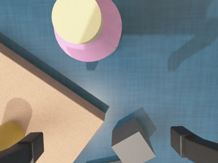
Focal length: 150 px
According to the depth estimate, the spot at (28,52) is 21.8 cm from the camera.
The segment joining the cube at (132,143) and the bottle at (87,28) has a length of 15.5 cm.
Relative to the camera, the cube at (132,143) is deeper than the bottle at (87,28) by 10.0 cm.
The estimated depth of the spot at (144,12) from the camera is 20.1 cm.
